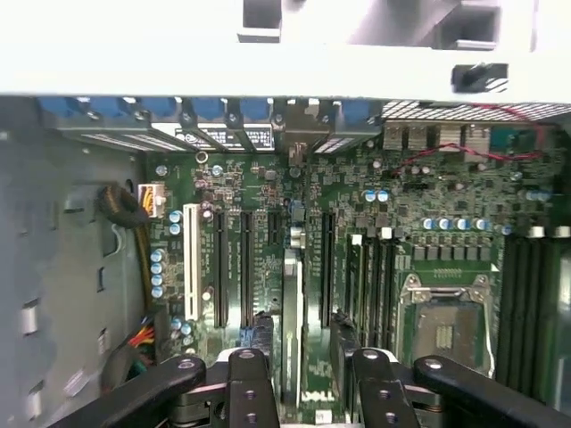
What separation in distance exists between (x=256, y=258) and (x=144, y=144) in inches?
4.55

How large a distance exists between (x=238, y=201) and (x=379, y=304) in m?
0.135

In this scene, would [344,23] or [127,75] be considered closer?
[127,75]

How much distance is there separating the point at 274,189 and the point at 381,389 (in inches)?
7.58

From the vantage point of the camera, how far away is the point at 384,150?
0.866 feet

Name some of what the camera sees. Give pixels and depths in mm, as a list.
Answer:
- motherboard (357, 232): 270 mm
- case wall (285, 45): 112 mm

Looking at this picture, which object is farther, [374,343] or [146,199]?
[374,343]

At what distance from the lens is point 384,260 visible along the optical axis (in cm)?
27.1

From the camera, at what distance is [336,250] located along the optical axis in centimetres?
27.1

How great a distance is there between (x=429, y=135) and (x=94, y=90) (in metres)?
0.215

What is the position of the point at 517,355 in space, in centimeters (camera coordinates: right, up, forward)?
(18.8, -11.1, 28.1)

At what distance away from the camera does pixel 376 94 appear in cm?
11.5

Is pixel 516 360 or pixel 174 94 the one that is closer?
pixel 174 94

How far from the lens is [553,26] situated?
0.279 metres

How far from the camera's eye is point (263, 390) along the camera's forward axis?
87 mm

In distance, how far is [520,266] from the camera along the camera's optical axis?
0.275 metres

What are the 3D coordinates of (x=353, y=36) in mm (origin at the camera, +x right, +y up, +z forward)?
(53, 141, 270)

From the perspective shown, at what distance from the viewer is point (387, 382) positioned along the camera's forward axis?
0.302 feet
